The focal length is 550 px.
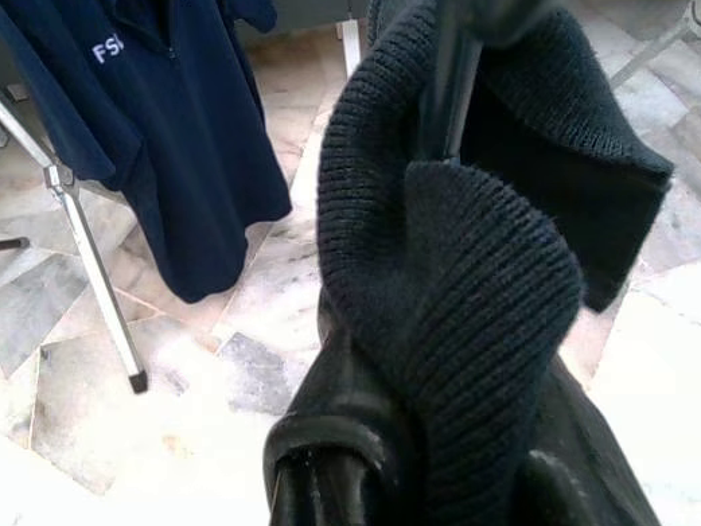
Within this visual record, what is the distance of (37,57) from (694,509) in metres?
0.935

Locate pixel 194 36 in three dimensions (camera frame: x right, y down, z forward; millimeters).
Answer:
(-201, -290, 694)

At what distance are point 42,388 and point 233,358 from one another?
33.9cm

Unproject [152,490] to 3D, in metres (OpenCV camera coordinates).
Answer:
(-0.294, 0.338, 0.801)

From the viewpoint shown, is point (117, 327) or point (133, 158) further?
point (117, 327)

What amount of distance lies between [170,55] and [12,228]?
814mm

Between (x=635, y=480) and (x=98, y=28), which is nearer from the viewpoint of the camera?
(x=635, y=480)

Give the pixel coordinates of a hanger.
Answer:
[451, 71]

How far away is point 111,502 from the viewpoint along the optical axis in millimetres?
795

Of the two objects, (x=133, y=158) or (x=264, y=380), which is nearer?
(x=133, y=158)

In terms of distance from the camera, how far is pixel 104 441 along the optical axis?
33.64 inches

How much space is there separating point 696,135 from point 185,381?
1.156m

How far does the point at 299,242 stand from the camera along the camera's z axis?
1093 millimetres

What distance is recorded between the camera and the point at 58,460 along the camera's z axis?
842 millimetres

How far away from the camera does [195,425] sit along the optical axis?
0.860 m

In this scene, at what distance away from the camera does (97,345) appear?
3.211ft

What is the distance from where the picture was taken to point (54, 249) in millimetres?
1165

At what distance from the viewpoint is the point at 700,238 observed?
1.008 m
